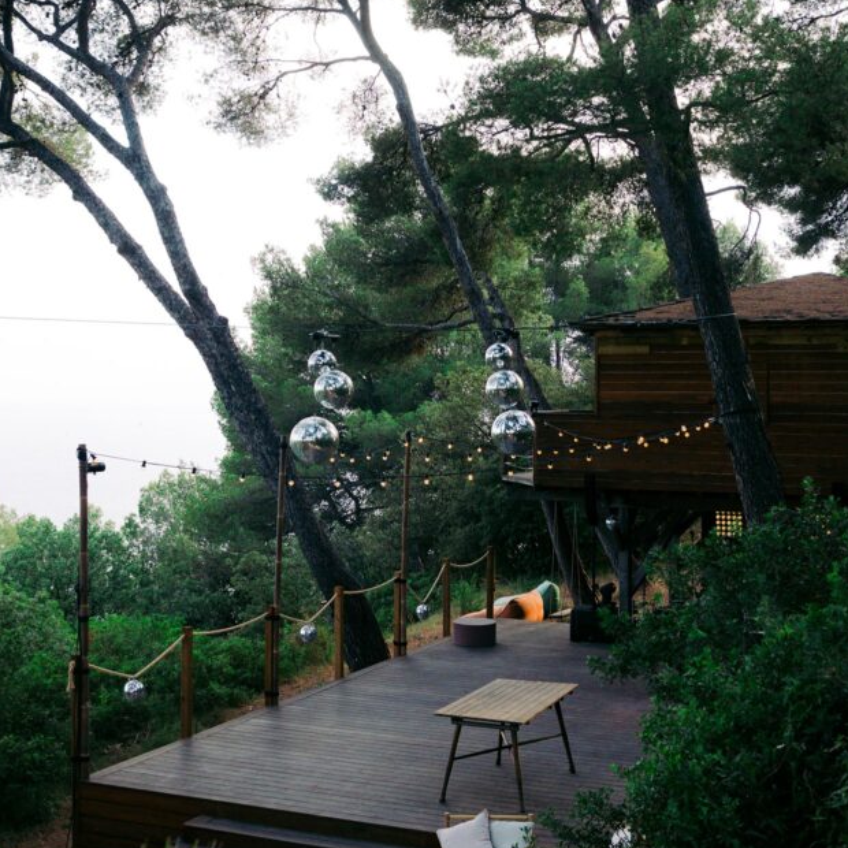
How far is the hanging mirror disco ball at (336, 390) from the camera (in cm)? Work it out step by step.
Opposite edges: (334, 369), (334, 412)
Physical size ≈ 30.2 cm
Size in the image = 412 - 369 = 43 px
Focal length ≈ 1190 px
Depth = focal length · physical size / size in the image = 1190 · 30.2 / 43 = 835.8 cm
